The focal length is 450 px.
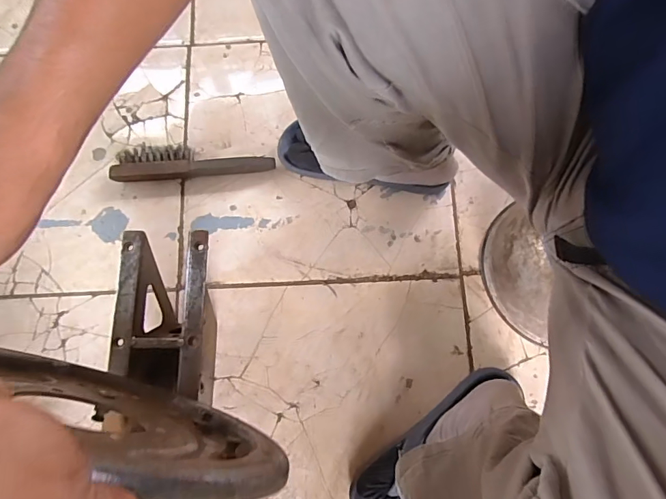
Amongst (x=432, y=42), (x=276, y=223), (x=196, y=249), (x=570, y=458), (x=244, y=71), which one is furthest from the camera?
(x=244, y=71)

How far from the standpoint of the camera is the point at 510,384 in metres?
0.545

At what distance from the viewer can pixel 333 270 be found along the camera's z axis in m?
0.646

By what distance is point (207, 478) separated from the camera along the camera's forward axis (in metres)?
0.231

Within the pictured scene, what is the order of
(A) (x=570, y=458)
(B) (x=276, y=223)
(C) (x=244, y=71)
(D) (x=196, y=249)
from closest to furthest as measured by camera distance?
(A) (x=570, y=458)
(D) (x=196, y=249)
(B) (x=276, y=223)
(C) (x=244, y=71)

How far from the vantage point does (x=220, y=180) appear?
67.7 centimetres

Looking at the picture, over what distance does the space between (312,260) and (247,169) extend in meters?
0.170

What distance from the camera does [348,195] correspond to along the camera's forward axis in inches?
26.38

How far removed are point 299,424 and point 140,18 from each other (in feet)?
1.689

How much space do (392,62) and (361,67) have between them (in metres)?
0.022

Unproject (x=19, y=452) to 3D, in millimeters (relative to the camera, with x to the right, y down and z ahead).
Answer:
(-111, 72, 159)

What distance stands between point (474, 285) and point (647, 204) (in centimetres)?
36.9

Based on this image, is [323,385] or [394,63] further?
[323,385]

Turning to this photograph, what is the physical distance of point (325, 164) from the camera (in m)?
0.541

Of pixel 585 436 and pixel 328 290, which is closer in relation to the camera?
pixel 585 436

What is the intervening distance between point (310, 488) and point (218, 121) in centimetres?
55.2

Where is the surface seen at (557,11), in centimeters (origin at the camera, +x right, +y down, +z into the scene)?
(14.4, -15.3, 28.8)

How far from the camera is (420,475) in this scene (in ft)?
1.321

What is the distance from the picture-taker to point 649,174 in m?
0.272

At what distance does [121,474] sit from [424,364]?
1.528ft

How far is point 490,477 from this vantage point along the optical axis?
0.311 metres

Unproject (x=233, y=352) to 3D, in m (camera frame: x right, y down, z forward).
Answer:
(-0.138, 0.142, 0.619)
